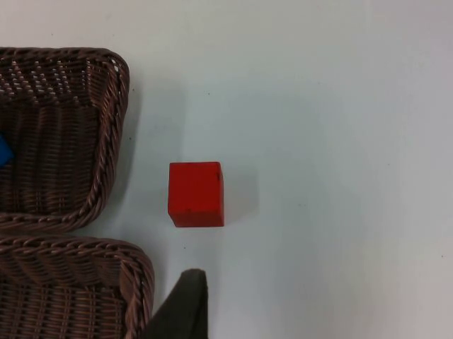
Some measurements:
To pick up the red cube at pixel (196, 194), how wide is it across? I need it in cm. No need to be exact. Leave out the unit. 5
